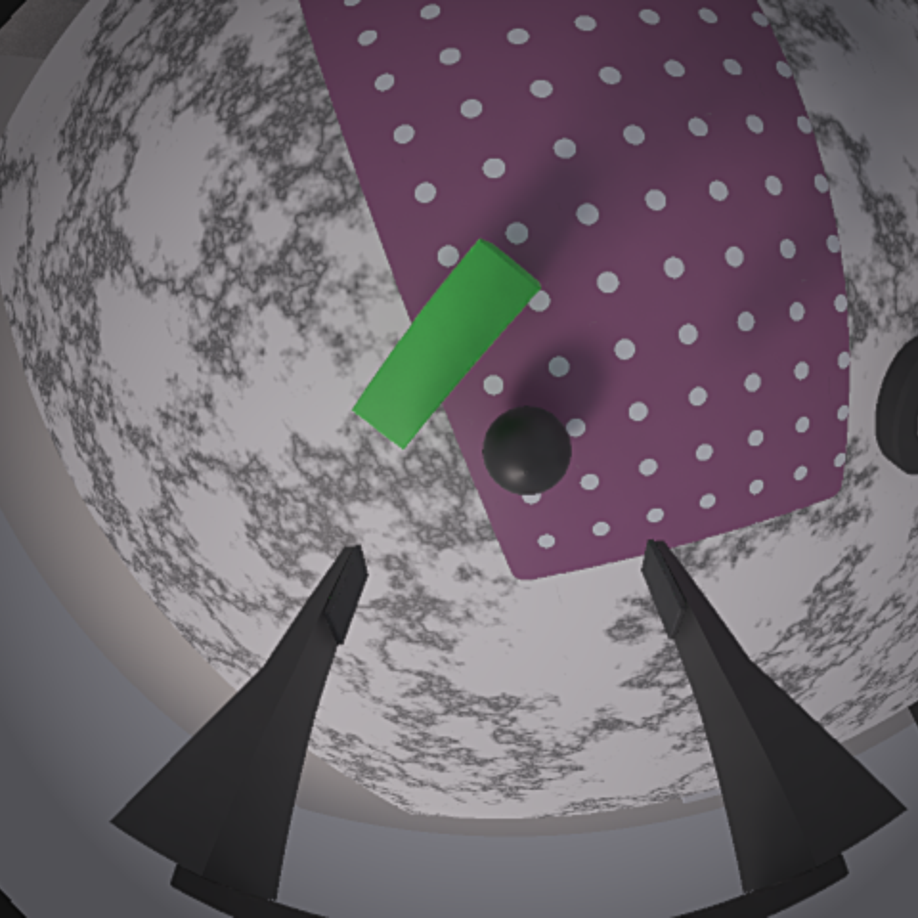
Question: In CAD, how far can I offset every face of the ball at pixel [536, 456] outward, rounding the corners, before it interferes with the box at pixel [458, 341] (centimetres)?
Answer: 2.4

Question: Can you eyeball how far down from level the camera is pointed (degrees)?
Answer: 61

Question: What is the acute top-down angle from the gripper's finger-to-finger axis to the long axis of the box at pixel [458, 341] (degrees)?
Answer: 49

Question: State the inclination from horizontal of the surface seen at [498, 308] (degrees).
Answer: 0

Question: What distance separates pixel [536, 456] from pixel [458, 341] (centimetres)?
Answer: 5.5

